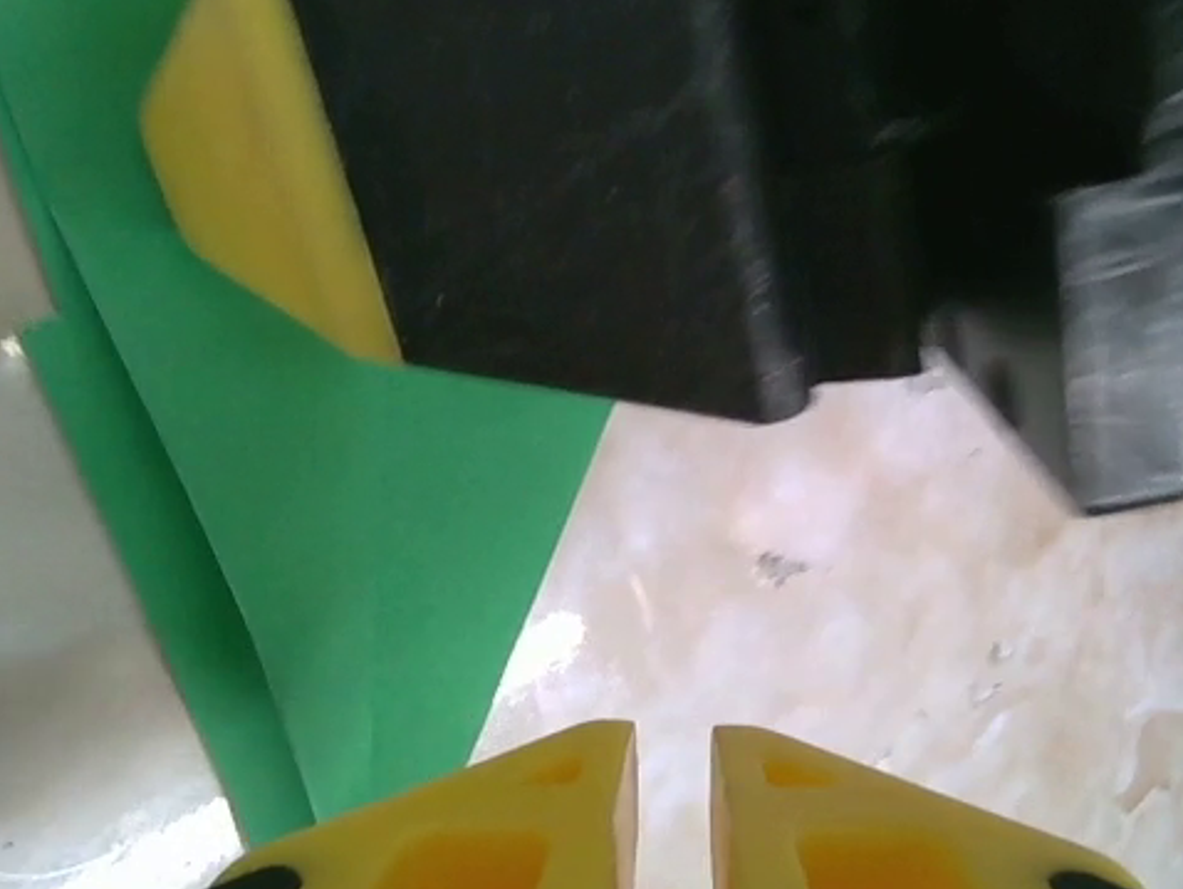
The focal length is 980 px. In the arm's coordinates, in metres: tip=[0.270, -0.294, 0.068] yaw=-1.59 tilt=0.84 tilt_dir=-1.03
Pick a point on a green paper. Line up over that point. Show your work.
Green paper: pixel (365, 531)
Spot straight below the gripper: (416, 654)
Offset right in the picture ≈ -0.007 m
Offset up in the picture ≈ 0.018 m
Picture right, in the arm's axes = (cos(yaw), sin(yaw)) = (cos(-1.59), sin(-1.59)) = (-0.019, -1.000)
Picture up, in the arm's axes = (-sin(yaw), cos(yaw)) = (1.000, -0.019)
Move = offset right * picture right + offset up * picture up = -0.007 * (-0.019, -1.000) + 0.018 * (1.000, -0.019) = (0.018, 0.007) m
Target = tip + move = (0.270, -0.294) + (0.018, 0.007) = (0.288, -0.287) m
Length of the move = sqrt(0.018^2 + 0.007^2) = 0.019 m
Lined up before moving (within 0.02 m)? 0.019 < 0.02, so yes
